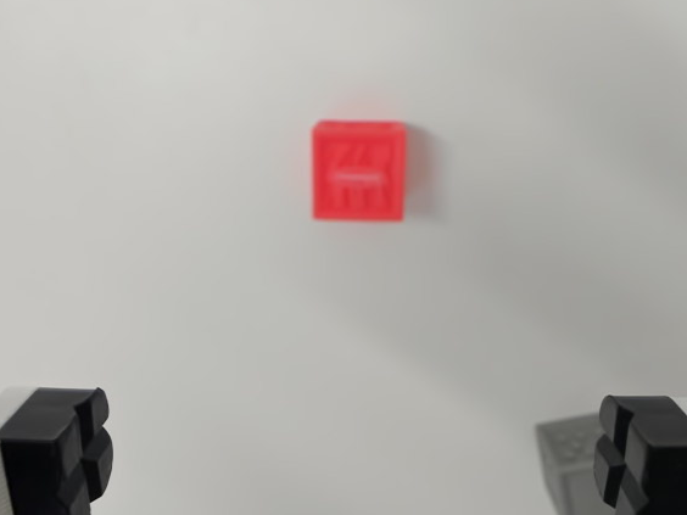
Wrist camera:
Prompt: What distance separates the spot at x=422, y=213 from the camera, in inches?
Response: Approximately 16.2 in

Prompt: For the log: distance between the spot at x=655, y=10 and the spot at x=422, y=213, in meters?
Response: Approximately 0.188 m

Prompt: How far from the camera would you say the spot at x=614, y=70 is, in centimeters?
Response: Approximately 38.0 cm

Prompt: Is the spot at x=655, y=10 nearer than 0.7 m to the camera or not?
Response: Yes

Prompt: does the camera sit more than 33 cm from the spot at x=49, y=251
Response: Yes

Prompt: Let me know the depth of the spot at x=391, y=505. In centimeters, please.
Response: Approximately 48.0 cm

